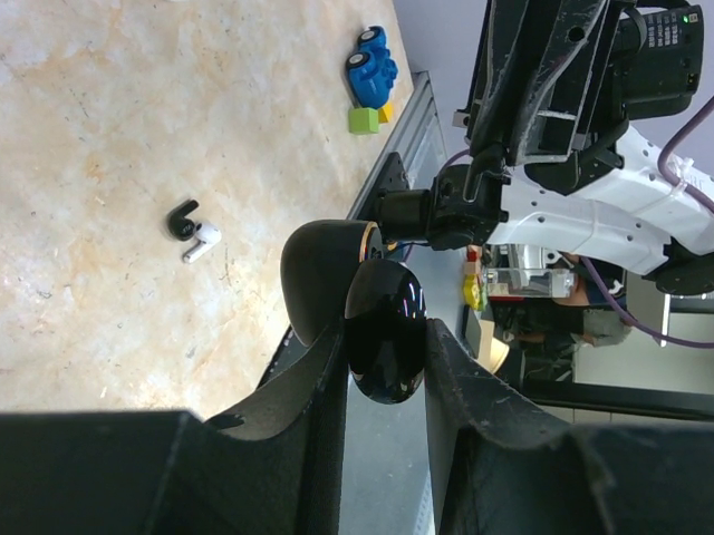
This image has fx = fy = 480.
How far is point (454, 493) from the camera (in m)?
0.080
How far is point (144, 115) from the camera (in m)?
0.290
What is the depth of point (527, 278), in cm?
121.4
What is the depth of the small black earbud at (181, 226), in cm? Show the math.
Real size ≈ 2.4 cm
Edges: (181, 240), (182, 204)
Apparent size = sqrt((182 - 181)^2 + (240 - 204)^2) = 36 px
Depth = focal length * real size / apparent size = 480 * 2.4 / 36 = 32.0 cm
